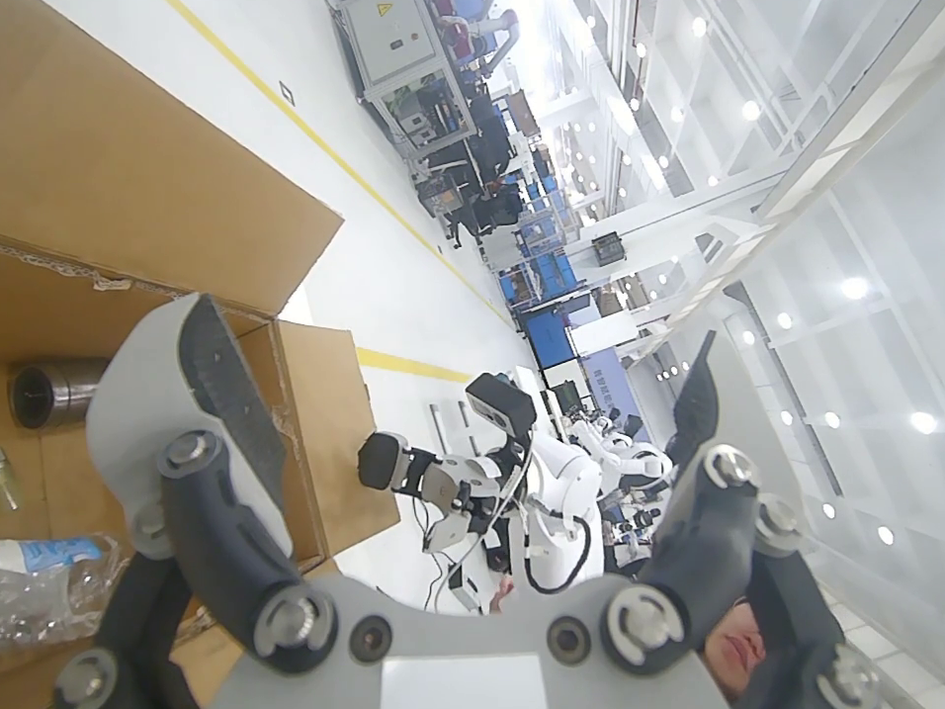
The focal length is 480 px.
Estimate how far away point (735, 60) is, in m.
6.200
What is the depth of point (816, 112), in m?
5.484
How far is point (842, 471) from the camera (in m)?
7.414
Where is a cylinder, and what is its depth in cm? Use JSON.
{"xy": [54, 393], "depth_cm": 34.6}
